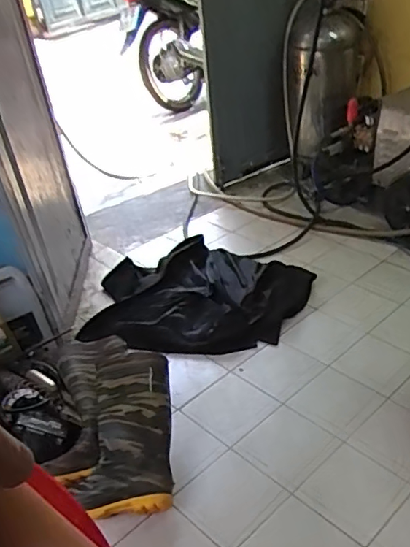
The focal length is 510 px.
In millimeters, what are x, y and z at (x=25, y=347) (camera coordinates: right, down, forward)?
(-472, 210, 1414)

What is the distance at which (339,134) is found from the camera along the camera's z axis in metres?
2.177

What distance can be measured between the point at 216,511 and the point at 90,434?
1.072 ft

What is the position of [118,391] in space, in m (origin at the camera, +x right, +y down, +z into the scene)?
(-0.194, 0.272, 1.159)

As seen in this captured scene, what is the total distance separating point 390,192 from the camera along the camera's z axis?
2024 millimetres

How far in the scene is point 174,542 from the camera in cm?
98.9

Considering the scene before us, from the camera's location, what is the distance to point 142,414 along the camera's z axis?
1.134m

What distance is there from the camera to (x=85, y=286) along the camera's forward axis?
6.155ft

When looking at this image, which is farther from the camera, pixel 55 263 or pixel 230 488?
pixel 55 263

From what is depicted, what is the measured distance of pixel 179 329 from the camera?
154.8 centimetres

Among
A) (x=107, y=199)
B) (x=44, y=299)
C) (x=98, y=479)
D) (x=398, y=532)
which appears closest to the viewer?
(x=398, y=532)

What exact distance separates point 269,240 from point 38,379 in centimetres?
108.5

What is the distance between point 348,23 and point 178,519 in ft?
6.962

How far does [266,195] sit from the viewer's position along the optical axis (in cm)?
240.8

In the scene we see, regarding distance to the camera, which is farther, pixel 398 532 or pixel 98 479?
pixel 98 479

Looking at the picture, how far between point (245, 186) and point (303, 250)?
2.343 feet

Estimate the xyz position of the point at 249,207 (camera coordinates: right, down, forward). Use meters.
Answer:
(0.205, -0.270, 2.322)

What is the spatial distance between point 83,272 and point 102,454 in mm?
924

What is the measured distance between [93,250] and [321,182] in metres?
1.042

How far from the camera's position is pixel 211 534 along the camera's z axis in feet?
3.253

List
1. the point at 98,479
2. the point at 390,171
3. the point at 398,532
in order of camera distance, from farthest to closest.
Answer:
the point at 390,171 > the point at 98,479 > the point at 398,532

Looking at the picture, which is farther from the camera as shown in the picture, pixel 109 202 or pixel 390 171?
pixel 109 202

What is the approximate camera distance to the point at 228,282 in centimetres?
173.8
